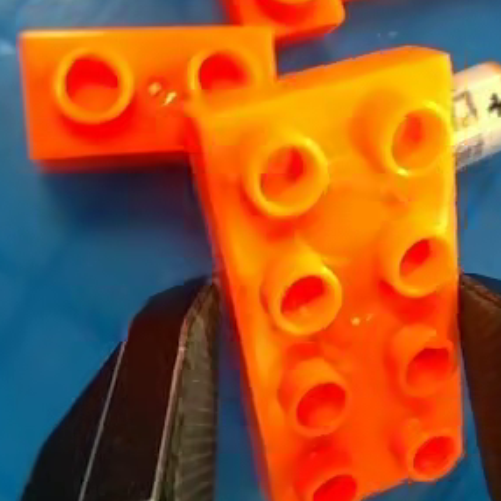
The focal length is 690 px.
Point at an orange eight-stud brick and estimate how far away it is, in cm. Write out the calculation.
Pixel: (356, 277)
Opposite edges: (312, 70), (404, 480)
Apparent size = √((404 − 312)² + (480 − 70)²) = 420 px
Real size ≈ 5.8 cm
Distance = focal length × real size ÷ apparent size = 690 × 5.8 ÷ 420 = 9.5 cm
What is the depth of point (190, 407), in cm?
8.0
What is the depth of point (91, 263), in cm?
9.8
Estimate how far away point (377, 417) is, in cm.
9.6
